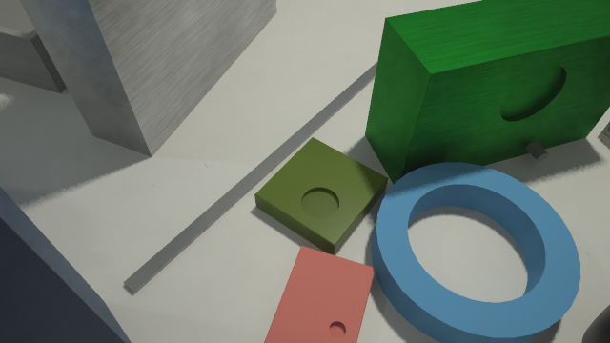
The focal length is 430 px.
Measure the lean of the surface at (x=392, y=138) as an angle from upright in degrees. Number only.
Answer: 0
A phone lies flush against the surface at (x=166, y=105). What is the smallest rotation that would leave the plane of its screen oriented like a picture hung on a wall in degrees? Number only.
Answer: 0
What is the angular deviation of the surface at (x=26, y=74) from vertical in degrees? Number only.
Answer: 0
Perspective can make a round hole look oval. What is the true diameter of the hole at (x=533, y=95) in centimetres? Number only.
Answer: 4
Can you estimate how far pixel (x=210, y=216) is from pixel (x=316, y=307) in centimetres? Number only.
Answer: 9
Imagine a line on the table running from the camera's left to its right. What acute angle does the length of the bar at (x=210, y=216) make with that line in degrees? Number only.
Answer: 51
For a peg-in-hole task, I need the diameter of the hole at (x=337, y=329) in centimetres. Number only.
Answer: 1
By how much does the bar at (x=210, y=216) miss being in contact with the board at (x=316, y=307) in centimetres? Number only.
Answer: 6
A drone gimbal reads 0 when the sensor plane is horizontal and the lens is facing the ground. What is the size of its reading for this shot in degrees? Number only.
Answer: 39
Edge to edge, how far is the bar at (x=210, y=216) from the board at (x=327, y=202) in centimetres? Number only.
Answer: 1
